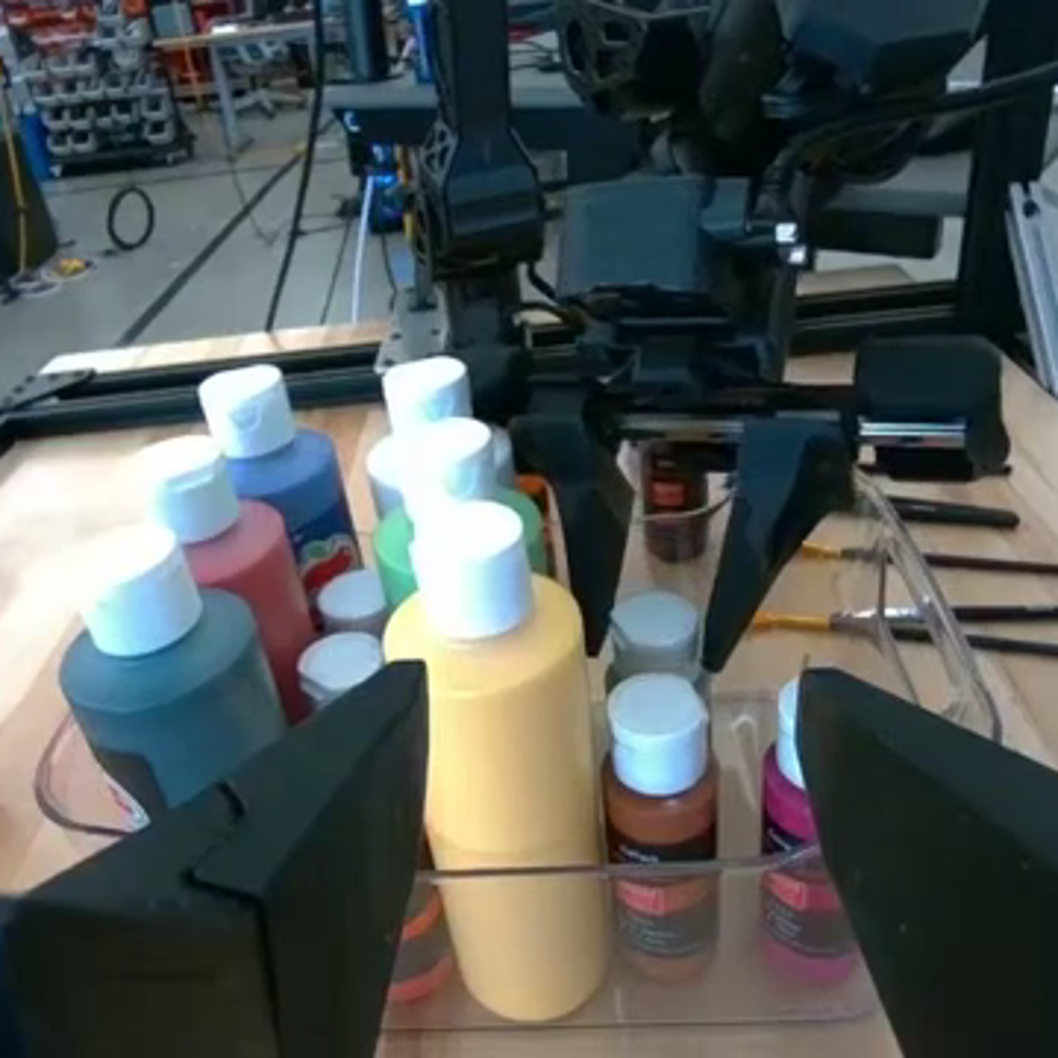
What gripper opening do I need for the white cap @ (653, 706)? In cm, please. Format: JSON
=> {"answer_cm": 2.5}
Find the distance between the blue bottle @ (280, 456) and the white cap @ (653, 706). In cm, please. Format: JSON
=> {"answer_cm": 14.9}
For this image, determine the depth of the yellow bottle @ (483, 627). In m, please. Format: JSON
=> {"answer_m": 0.221}
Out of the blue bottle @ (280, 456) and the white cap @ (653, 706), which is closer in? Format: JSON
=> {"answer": "white cap"}
